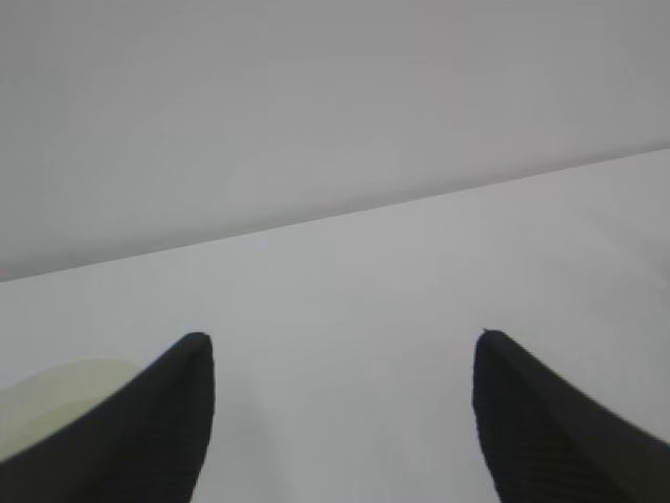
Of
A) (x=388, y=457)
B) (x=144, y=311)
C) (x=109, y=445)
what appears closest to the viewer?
(x=109, y=445)

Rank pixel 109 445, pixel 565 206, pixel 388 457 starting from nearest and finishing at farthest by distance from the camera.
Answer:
pixel 109 445, pixel 388 457, pixel 565 206

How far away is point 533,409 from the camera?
0.283 ft

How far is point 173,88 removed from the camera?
0.401 m

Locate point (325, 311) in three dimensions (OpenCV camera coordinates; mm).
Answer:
(-7, 57, 378)

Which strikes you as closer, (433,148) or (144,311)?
(144,311)

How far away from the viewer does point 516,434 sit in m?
0.091

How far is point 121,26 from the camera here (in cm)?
36.6

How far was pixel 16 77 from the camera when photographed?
14.03 inches

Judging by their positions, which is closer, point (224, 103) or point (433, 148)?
point (224, 103)

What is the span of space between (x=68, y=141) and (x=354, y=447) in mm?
302

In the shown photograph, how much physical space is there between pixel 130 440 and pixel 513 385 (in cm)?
6.5

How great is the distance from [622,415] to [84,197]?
1.347 ft

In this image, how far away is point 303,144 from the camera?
47.2 cm

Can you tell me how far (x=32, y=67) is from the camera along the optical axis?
35.7 cm

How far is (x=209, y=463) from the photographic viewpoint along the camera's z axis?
0.886 feet

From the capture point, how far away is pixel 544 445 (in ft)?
0.269

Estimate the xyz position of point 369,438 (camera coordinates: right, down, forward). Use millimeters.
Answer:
(19, 113, 286)

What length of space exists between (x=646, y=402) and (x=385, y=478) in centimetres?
17.0

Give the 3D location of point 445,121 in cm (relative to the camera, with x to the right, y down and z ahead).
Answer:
(11.3, -11.6, 52.6)

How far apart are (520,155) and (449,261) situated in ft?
0.739

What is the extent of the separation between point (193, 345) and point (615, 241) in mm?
473
